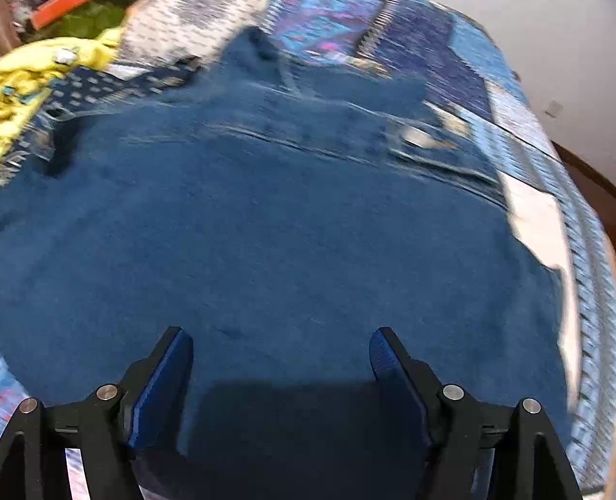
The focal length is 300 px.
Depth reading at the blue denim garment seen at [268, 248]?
Around 14.8cm

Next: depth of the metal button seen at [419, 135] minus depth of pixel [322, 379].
Around 5.8cm

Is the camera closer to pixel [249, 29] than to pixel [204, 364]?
No

